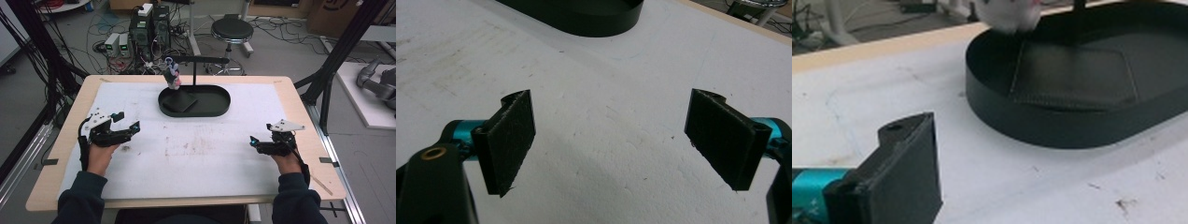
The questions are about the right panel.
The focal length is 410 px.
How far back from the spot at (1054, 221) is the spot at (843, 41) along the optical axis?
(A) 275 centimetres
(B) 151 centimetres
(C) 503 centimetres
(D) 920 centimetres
(B)
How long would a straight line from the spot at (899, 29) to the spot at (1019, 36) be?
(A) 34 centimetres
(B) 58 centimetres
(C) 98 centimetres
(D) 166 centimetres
(D)
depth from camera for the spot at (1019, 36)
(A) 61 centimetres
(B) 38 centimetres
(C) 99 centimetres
(B)
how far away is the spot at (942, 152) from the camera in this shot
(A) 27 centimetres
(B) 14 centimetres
(A)
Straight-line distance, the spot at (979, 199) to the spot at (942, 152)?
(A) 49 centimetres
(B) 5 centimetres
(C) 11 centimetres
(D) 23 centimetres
(B)
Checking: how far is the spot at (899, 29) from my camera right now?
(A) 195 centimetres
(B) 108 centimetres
(A)
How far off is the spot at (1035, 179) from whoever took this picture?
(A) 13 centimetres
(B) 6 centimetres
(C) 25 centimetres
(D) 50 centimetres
(C)
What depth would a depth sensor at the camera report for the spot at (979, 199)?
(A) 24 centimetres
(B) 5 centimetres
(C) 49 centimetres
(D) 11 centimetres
(A)
